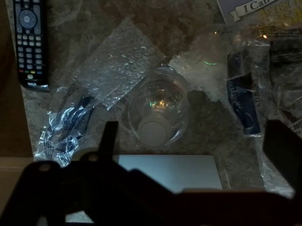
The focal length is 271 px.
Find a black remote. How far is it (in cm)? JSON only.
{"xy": [27, 19], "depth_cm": 39.6}
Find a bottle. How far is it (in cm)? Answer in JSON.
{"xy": [159, 108], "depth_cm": 26.0}
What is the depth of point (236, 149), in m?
0.434
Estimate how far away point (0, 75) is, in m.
1.078
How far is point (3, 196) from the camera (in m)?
0.982
